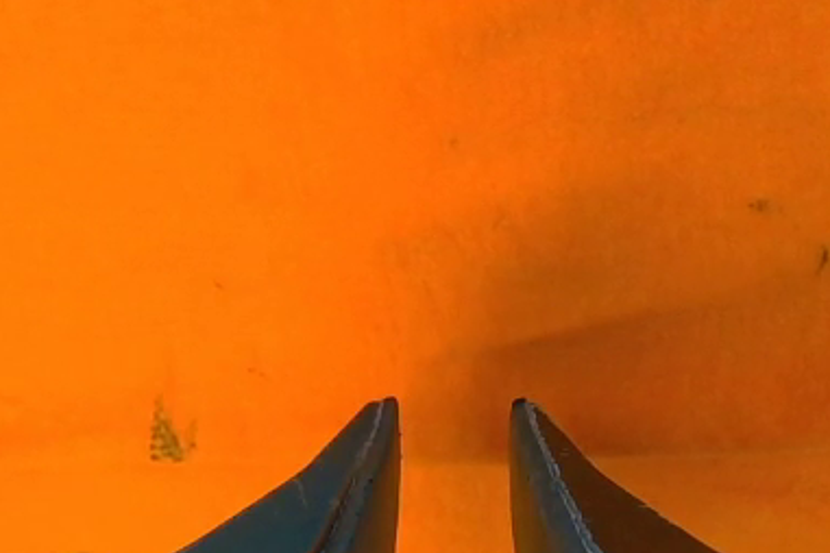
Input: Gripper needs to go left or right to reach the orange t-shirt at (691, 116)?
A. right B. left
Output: A.
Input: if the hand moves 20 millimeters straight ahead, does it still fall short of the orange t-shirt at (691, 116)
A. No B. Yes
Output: B.
